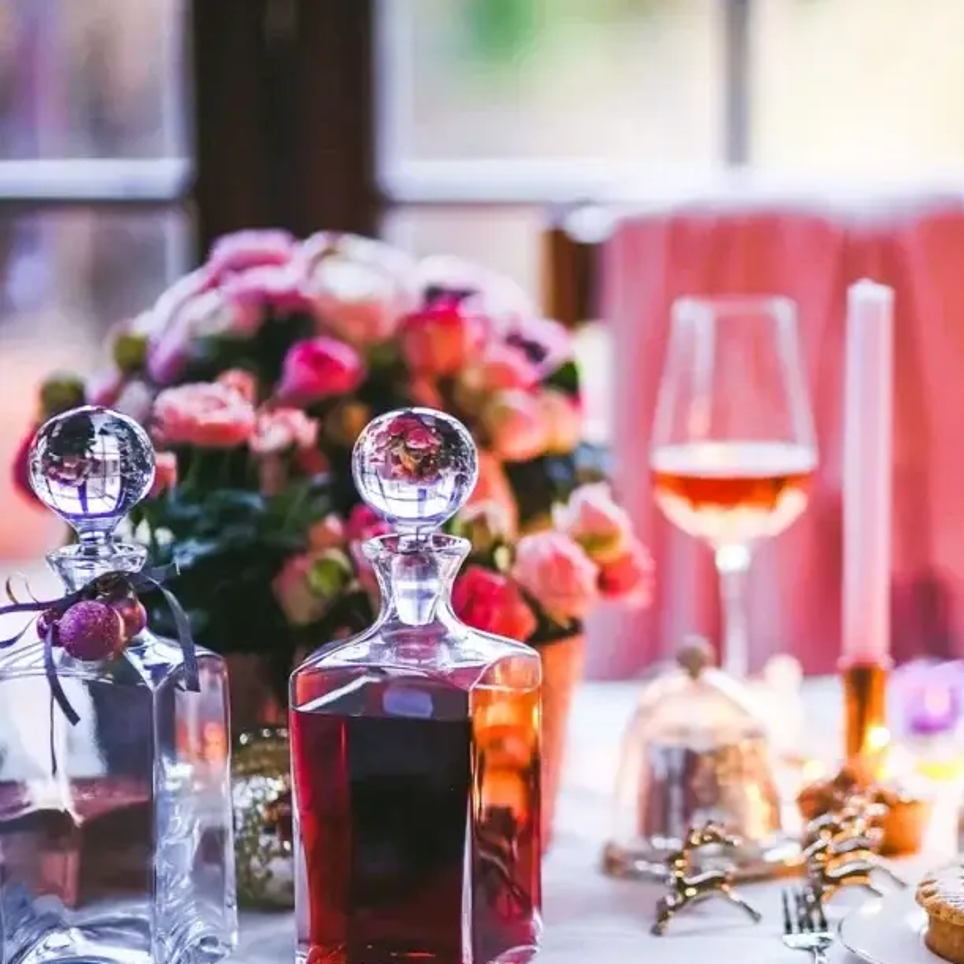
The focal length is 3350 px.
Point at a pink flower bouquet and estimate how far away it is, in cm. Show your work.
Location: (297, 425)
Endpoints: (51, 382), (642, 546)
Apparent size = √((642 - 51)² + (546 - 382)²) = 613 px
Actual size ≈ 30.2 cm
Distance = focal length × actual size / apparent size = 3350 × 30.2 / 613 = 165.0 cm
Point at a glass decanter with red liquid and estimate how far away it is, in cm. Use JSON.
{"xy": [417, 753], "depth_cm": 139.5}
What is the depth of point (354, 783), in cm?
140.1
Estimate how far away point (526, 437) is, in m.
1.668
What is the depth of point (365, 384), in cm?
166.4
